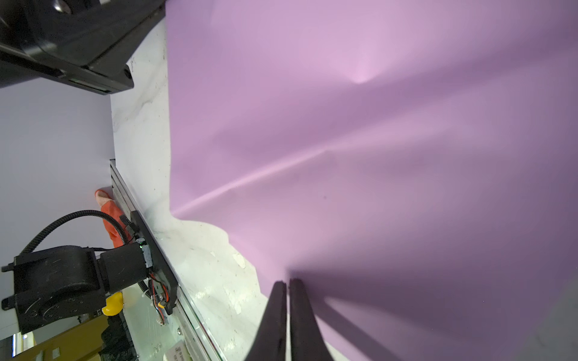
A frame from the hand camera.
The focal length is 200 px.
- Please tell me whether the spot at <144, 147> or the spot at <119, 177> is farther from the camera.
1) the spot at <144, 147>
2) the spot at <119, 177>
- 2) the spot at <119, 177>
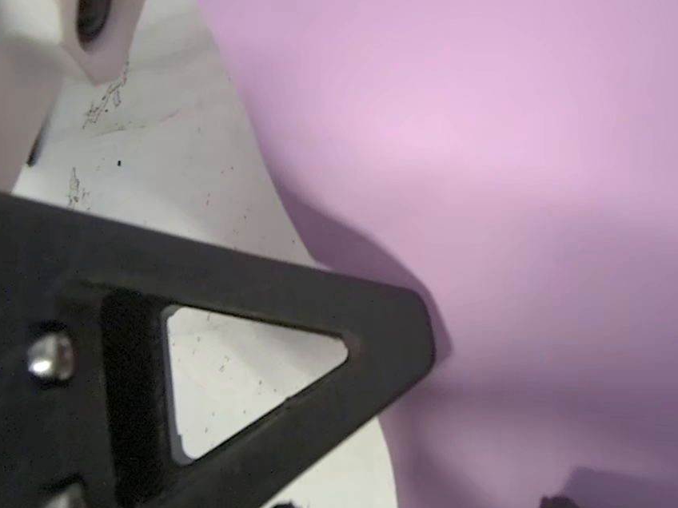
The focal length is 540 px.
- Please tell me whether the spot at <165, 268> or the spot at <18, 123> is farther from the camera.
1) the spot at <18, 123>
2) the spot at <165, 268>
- 1) the spot at <18, 123>
